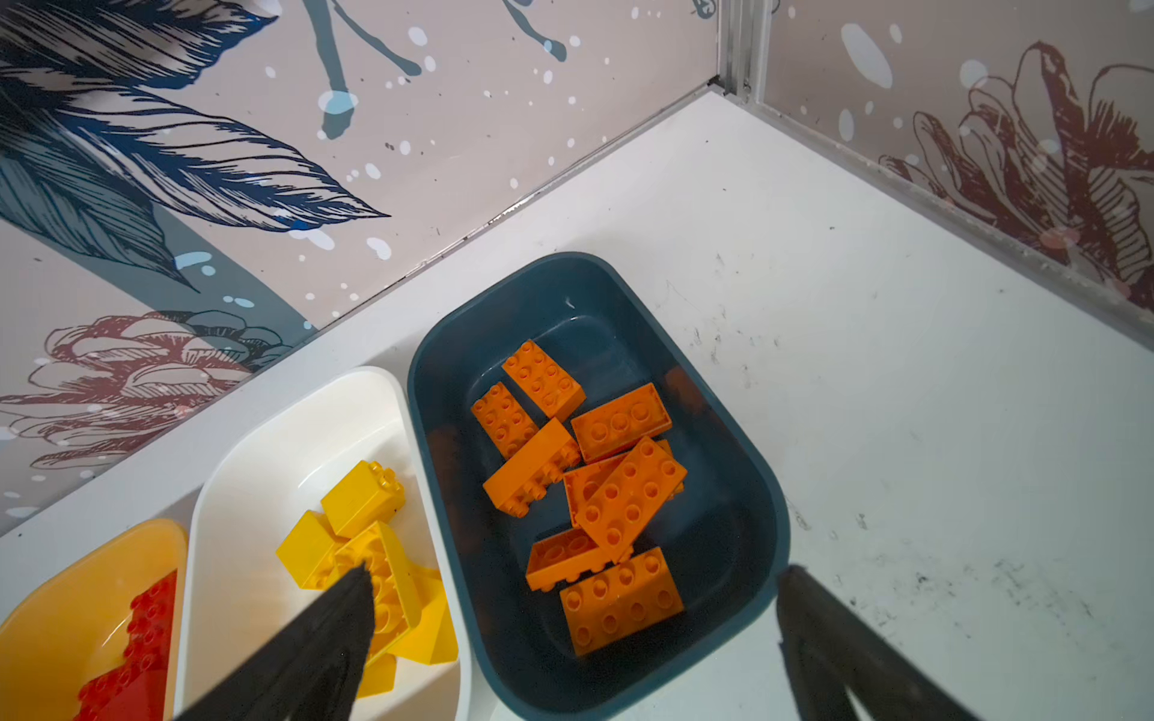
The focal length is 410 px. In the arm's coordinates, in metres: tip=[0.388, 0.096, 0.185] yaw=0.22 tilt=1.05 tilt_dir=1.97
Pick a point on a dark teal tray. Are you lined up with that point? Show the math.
Dark teal tray: pixel (567, 304)
Where the gripper would land, going straight down: (659, 612)
Gap right in the image ≈ -0.053 m
Gap up in the image ≈ 0.202 m
Image right, in the arm's axes = (cos(yaw), sin(yaw)) = (cos(0.22), sin(0.22)) = (0.976, 0.218)
Image up, in the arm's axes = (-sin(yaw), cos(yaw)) = (-0.218, 0.976)
Move = gap right × image right + gap up × image up = -0.053 × (0.976, 0.218) + 0.202 × (-0.218, 0.976) = (-0.096, 0.186) m
Target = tip + move = (0.388, 0.096) + (-0.096, 0.186) = (0.292, 0.282) m
Length of the move = √((-0.096)² + 0.186²) = 0.209 m
Lined up (within 0.02 m)? 0.209 ≥ 0.02, so no
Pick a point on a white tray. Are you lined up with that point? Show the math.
White tray: pixel (350, 424)
Where the gripper would land, going straight down: (659, 612)
Gap right in the image ≈ -0.232 m
Gap up in the image ≈ 0.122 m
Image right, in the arm's axes = (cos(yaw), sin(yaw)) = (cos(0.22), sin(0.22)) = (0.976, 0.218)
Image up, in the arm's axes = (-sin(yaw), cos(yaw)) = (-0.218, 0.976)
Move = gap right × image right + gap up × image up = -0.232 × (0.976, 0.218) + 0.122 × (-0.218, 0.976) = (-0.253, 0.068) m
Target = tip + move = (0.388, 0.096) + (-0.253, 0.068) = (0.135, 0.164) m
Length of the move = √((-0.253)² + 0.068²) = 0.262 m
Lined up (within 0.02 m)? 0.262 ≥ 0.02, so no
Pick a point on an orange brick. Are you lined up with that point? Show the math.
Orange brick: pixel (627, 599)
Where the gripper would land, going straight down: (659, 612)
Gap right in the image ≈ -0.017 m
Gap up in the image ≈ 0.006 m
Image right, in the arm's axes = (cos(yaw), sin(yaw)) = (cos(0.22), sin(0.22)) = (0.976, 0.218)
Image up, in the arm's axes = (-sin(yaw), cos(yaw)) = (-0.218, 0.976)
Move = gap right × image right + gap up × image up = -0.017 × (0.976, 0.218) + 0.006 × (-0.218, 0.976) = (-0.018, 0.002) m
Target = tip + move = (0.388, 0.096) + (-0.018, 0.002) = (0.370, 0.098) m
Length of the move = √((-0.018)² + 0.002²) = 0.018 m
Lined up (within 0.02 m)? 0.018 < 0.02, so yes
